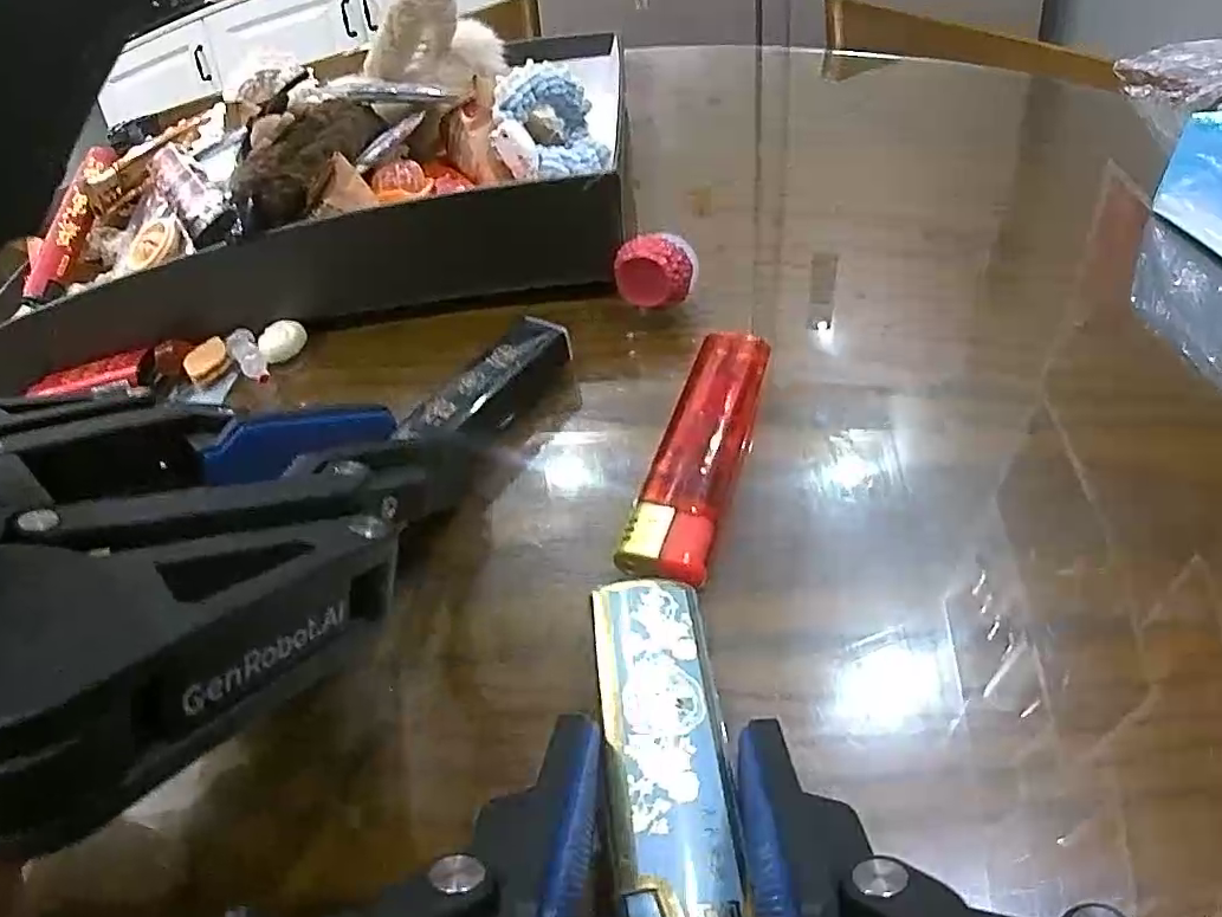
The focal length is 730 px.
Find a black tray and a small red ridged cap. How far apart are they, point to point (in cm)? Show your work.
Black tray: pixel (549, 236), depth ≈ 21.4 cm
Small red ridged cap: pixel (654, 268), depth ≈ 20.6 cm
Gap in the image plane ≈ 3.7 cm
Depth gap = 21.4 − 20.6 = 0.8 cm
Straight-line distance = √(gap in the image plane² + depth gap²) = √(3.7² + 0.8²) = 3.8 cm
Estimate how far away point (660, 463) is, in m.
0.173
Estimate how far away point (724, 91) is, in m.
0.359
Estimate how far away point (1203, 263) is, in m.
0.252
